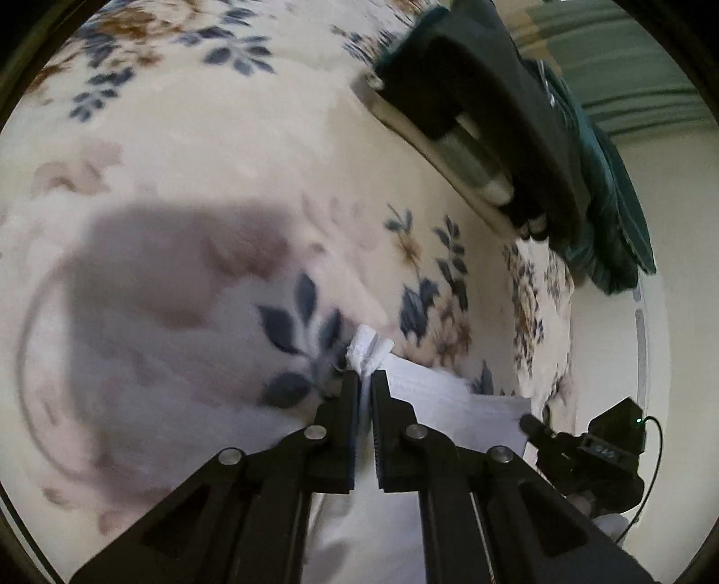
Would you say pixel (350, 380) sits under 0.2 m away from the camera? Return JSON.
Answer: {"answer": true}
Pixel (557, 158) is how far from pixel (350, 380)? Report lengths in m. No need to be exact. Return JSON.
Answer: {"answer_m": 0.24}
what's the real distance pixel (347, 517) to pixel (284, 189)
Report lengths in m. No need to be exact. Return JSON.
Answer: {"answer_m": 0.19}
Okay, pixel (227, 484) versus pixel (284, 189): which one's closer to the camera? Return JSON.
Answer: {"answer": "pixel (227, 484)"}
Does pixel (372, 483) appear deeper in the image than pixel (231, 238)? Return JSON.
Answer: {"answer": true}
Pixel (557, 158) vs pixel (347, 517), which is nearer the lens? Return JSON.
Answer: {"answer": "pixel (347, 517)"}
